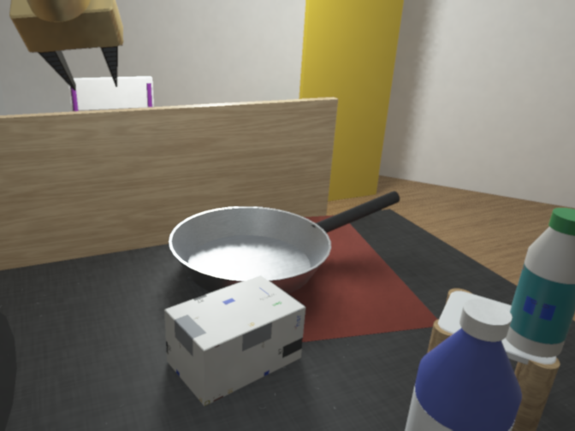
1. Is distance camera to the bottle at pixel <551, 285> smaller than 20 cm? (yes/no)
No.
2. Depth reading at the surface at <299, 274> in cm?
About 66 cm from the camera.
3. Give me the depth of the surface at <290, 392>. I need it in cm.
Its depth is about 52 cm.
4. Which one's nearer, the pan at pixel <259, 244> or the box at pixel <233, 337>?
Pretty sure it's the box.
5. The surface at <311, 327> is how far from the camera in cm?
The depth is 63 cm.
